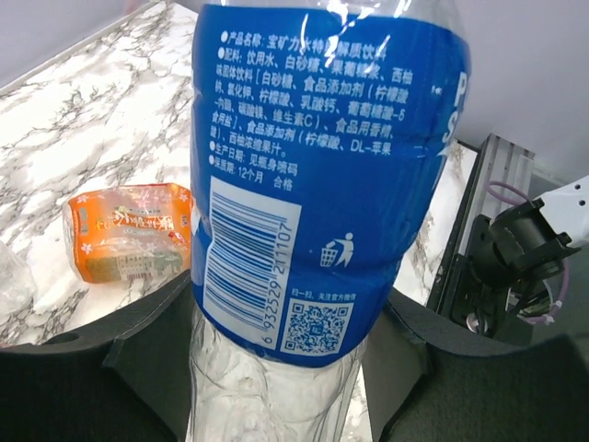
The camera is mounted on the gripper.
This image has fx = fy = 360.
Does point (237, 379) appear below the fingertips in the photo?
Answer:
yes
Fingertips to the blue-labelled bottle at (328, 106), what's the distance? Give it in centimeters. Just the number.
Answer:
9.4
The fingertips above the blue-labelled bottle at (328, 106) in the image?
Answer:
no
